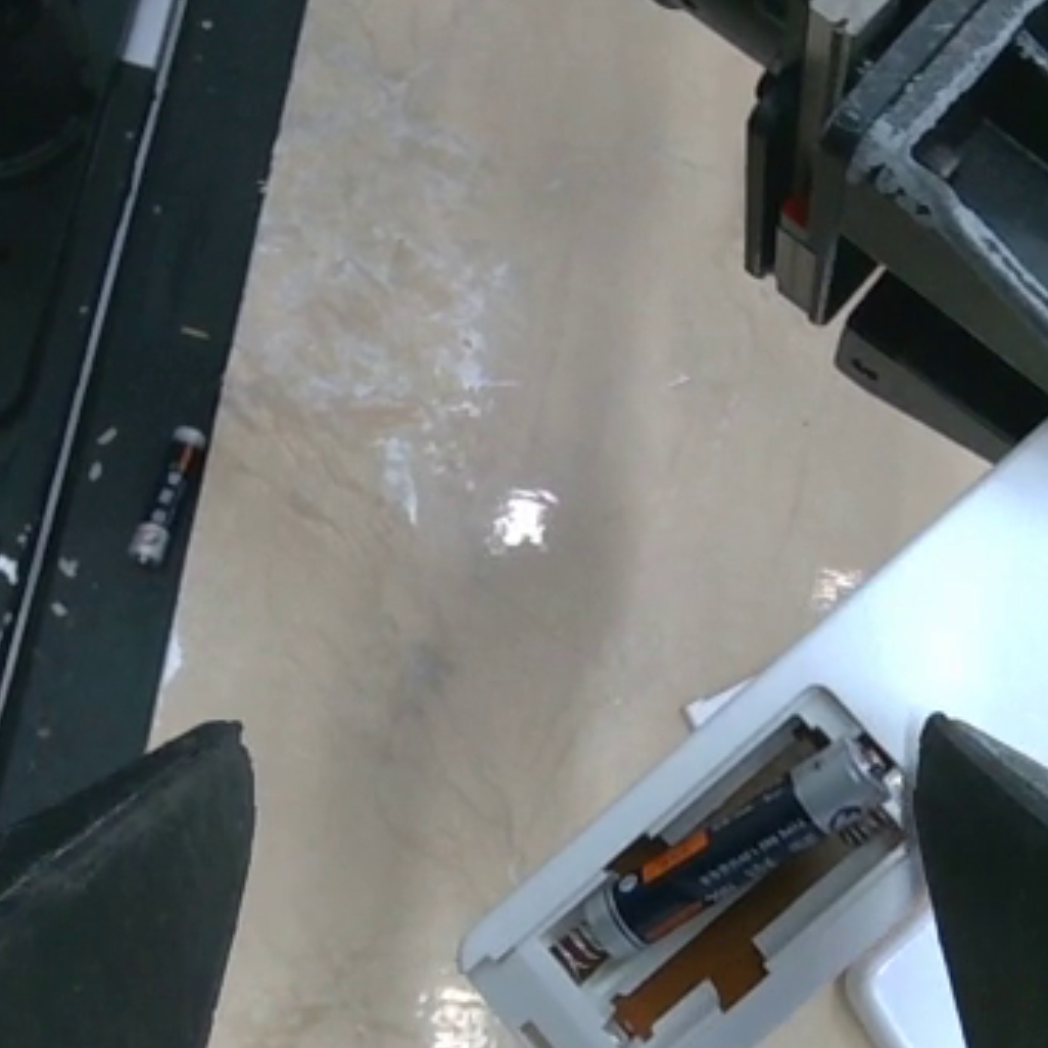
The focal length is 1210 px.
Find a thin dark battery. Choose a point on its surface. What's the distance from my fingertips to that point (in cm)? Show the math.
Where the fingertips would meet: pixel (583, 746), depth ≈ 14.9 cm
Thin dark battery: pixel (151, 543), depth ≈ 34.4 cm
Ahead = object depth - fingertip depth = 34.4 - 14.9 = 19.5 cm
Right of the fingertips ≈ -12.5 cm
Down from the fingertips ≈ -3.4 cm
Total distance = √(ahead² + right² + down²) = √(19.5² + (-12.5)² + (-3.4)²) = 23.4 cm
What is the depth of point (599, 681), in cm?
36.5
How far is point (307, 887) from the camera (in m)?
0.324
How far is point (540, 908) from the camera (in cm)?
16.0
